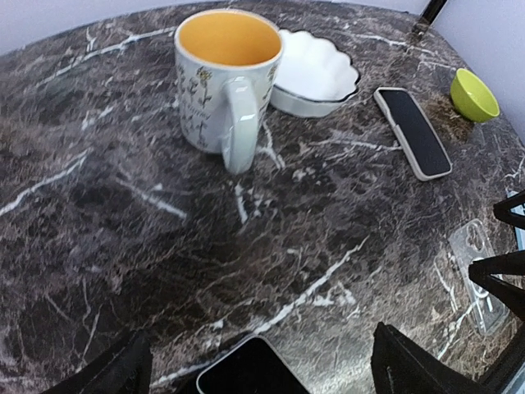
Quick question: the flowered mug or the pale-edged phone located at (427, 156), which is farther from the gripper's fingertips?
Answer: pale-edged phone
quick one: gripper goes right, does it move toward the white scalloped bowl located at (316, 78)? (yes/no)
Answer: yes
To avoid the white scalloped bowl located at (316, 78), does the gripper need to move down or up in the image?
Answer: down
